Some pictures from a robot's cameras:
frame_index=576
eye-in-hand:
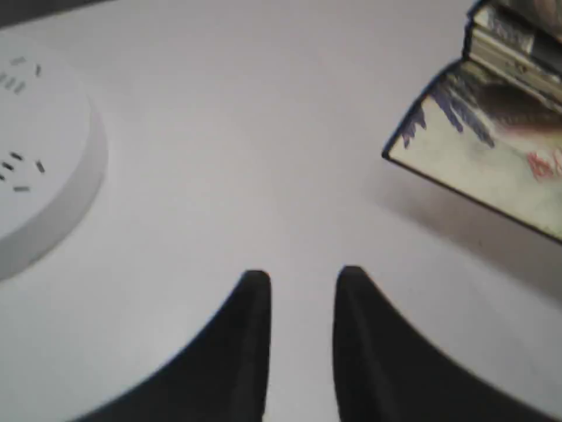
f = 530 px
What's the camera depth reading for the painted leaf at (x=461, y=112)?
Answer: 0.223 m.
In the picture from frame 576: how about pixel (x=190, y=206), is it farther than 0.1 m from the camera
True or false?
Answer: True.
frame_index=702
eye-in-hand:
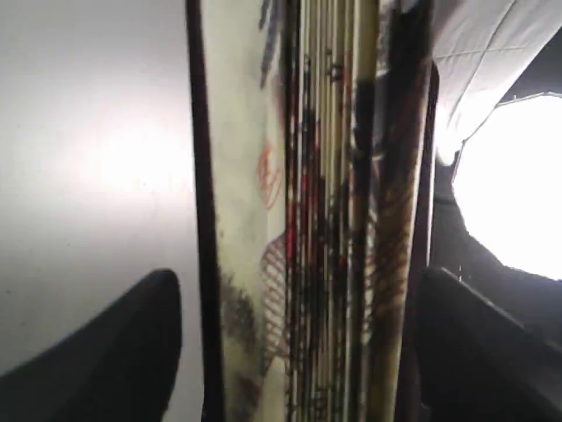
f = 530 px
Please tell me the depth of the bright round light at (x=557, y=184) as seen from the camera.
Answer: 2.693 m.
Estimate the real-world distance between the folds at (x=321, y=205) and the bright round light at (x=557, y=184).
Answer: 2.912 m.
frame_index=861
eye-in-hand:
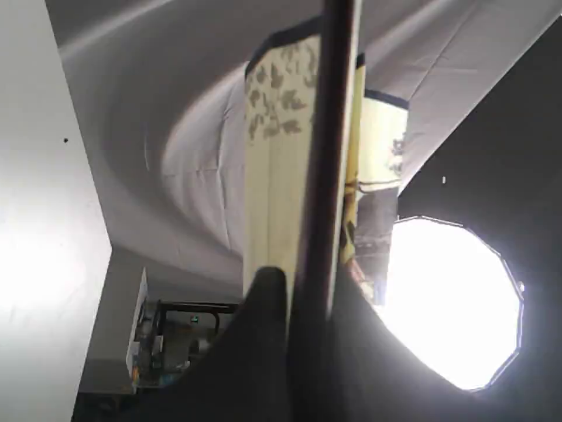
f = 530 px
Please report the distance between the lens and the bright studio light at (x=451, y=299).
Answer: 2.891 m.
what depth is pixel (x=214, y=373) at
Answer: 0.075 m.
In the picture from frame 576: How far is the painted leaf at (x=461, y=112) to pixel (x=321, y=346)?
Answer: 0.128 m.
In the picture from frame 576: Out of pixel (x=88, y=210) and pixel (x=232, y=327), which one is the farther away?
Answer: Pixel (x=88, y=210).
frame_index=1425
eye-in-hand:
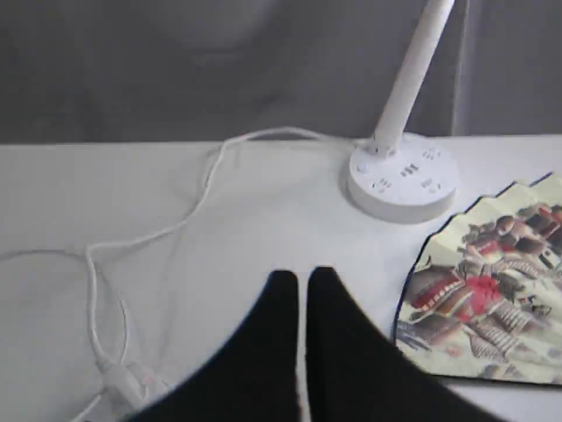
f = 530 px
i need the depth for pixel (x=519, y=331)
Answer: 0.556 m.
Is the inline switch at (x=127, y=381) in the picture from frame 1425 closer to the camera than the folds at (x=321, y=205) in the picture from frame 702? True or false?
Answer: False.
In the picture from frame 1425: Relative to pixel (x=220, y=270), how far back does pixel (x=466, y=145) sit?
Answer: 0.137 m.
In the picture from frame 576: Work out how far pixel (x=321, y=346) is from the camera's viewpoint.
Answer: 0.262 m.
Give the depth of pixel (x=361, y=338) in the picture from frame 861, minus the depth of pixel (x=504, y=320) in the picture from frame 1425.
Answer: -0.476 m.
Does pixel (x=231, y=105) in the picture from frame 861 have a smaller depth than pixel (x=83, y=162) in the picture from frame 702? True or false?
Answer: False.
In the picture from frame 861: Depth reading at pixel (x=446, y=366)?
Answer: 2.825 m.
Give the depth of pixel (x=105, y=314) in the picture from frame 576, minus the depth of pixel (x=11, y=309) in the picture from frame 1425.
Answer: -0.342 m.
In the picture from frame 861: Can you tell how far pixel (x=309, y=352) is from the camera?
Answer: 0.099 m.
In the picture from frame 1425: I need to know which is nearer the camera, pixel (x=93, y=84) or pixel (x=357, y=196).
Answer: Pixel (x=357, y=196).
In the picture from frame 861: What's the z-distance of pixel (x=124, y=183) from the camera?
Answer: 1.925 m.
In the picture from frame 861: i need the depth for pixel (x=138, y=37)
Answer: 1.288 m.
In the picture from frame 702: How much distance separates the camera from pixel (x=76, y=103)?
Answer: 0.223 m.
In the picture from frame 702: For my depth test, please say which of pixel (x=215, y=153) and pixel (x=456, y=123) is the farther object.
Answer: Pixel (x=456, y=123).
